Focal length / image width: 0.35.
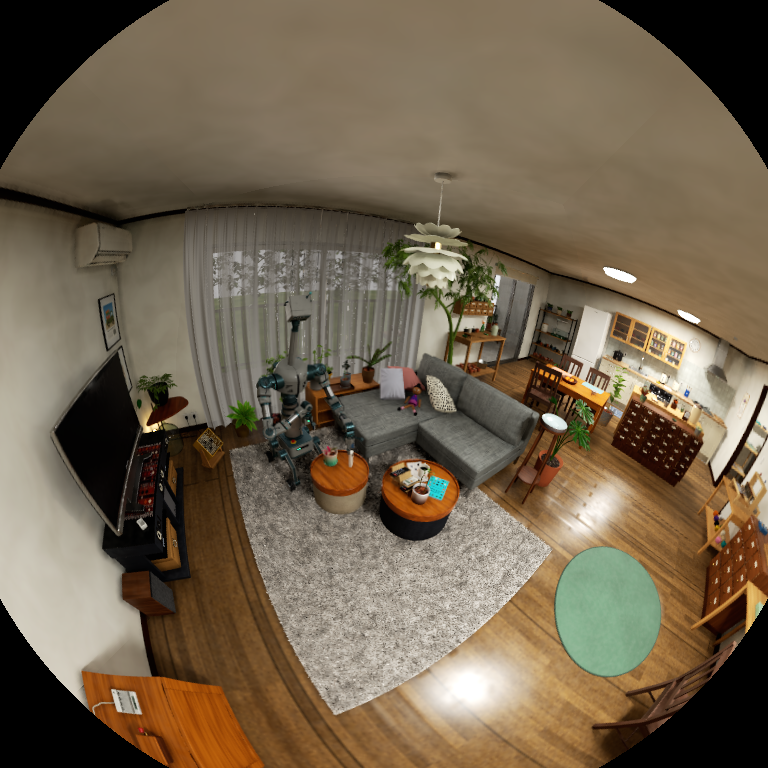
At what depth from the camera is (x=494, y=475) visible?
8.171 ft

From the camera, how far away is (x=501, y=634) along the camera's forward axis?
1.044 meters

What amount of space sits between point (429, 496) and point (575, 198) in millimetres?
2131

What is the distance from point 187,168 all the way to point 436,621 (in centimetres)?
303.9

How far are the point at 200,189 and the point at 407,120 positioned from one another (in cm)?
158.1

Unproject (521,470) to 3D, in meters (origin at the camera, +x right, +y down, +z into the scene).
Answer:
(1.301, 0.819, 2.188)

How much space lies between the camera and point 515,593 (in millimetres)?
1315

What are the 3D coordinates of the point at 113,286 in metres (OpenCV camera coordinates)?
(-2.498, -0.900, 1.405)

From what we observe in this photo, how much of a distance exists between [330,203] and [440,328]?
101.33 inches

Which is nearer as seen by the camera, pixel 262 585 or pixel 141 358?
pixel 262 585

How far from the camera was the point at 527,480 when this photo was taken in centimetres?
206.5

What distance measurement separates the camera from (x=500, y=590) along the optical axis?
4.417ft

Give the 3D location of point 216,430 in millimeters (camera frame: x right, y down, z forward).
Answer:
(-1962, 545, 2648)

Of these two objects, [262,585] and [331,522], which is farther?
[331,522]

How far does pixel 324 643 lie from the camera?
98.8 cm

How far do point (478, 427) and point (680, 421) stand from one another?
343.8 centimetres

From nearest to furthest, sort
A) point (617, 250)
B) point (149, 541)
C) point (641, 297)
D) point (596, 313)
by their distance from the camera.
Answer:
point (149, 541) < point (617, 250) < point (641, 297) < point (596, 313)

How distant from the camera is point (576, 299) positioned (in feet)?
16.790

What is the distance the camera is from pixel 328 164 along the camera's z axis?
1.118m

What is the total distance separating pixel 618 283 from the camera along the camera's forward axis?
3.067 metres

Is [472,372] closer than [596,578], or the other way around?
[596,578]

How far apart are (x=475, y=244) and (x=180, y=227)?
408.0 centimetres

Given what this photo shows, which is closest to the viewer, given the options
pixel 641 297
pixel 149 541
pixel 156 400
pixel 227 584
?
pixel 149 541
